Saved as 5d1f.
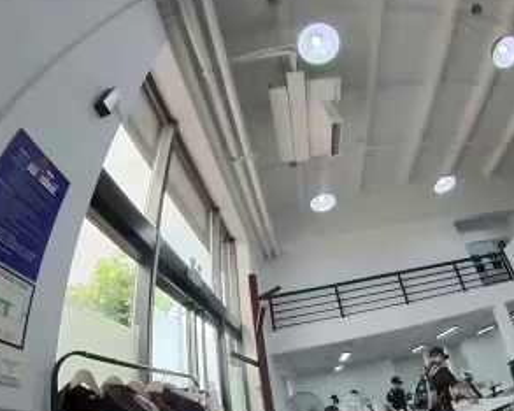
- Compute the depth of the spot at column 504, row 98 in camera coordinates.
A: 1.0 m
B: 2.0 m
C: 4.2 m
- C
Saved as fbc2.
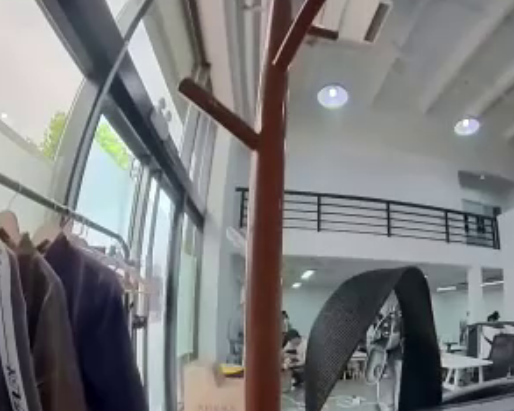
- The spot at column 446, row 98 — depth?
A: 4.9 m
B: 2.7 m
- A
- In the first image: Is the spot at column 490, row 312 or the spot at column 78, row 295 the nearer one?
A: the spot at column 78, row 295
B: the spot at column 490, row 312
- A
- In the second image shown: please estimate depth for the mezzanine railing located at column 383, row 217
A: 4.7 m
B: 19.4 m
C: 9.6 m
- A
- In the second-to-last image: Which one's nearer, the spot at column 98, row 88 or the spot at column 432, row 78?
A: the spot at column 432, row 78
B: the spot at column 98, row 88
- B
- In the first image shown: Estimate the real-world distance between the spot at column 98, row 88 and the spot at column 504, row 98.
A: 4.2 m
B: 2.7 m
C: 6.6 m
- C
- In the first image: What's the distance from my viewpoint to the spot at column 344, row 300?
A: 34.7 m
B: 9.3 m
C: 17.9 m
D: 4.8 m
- D
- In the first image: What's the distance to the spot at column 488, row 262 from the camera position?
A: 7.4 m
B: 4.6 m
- B
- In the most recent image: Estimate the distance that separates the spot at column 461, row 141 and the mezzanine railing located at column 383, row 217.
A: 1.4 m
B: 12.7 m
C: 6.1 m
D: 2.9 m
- D
